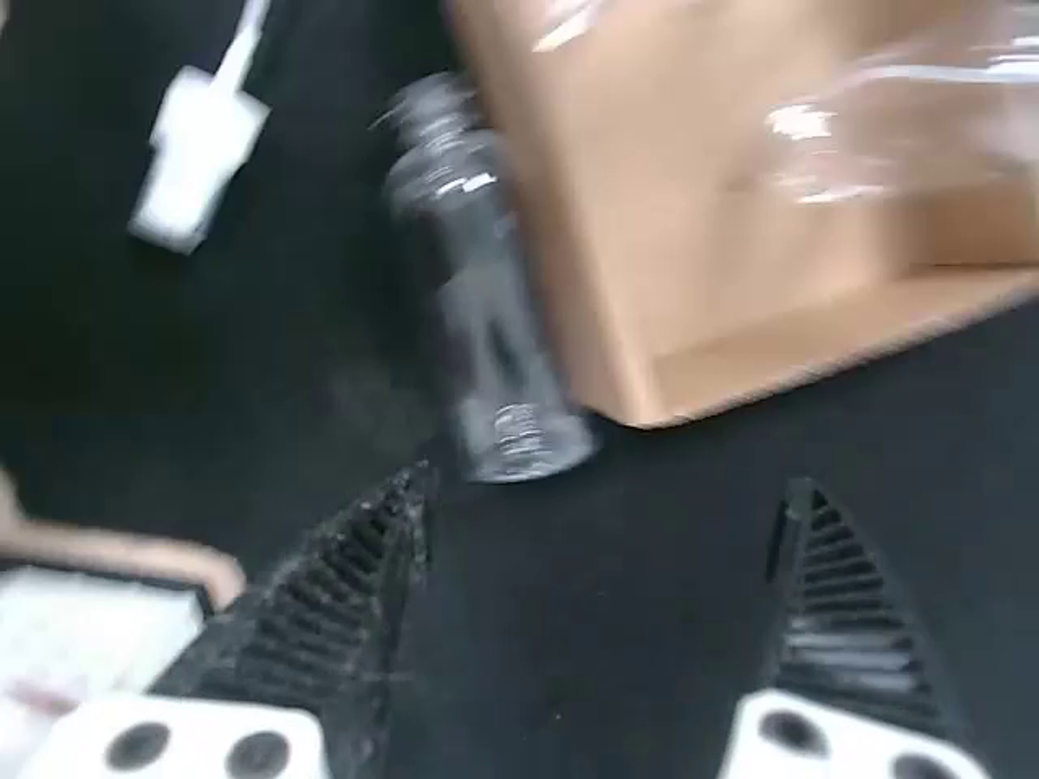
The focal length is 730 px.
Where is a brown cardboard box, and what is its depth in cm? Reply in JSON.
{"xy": [705, 292], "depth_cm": 24.3}
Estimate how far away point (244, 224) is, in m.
0.211
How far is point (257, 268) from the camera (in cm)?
21.3
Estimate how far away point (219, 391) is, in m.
0.217
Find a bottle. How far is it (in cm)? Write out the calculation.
Location: (517, 429)
Opposite edges: (410, 86), (537, 477)
Apparent size = √((537 − 410)² + (477 − 86)²) = 411 px
Physical size ≈ 11.8 cm
Depth = focal length × physical size / apparent size = 730 × 11.8 / 411 = 21.0 cm
